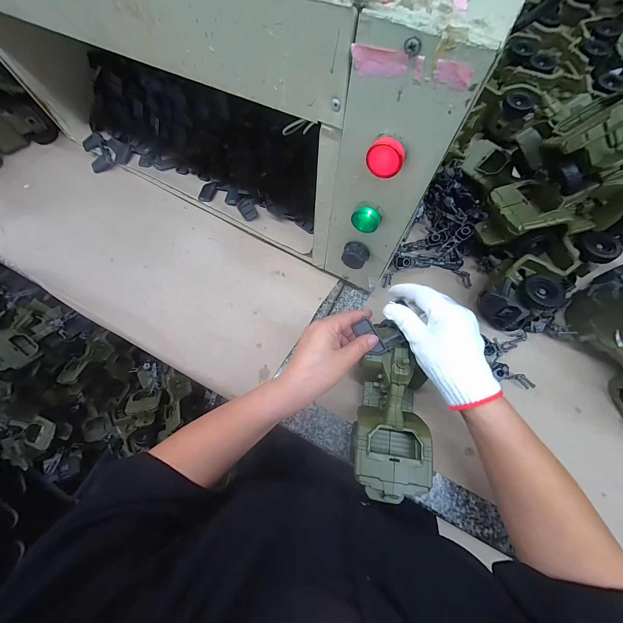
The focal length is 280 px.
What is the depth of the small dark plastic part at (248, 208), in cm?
44.4
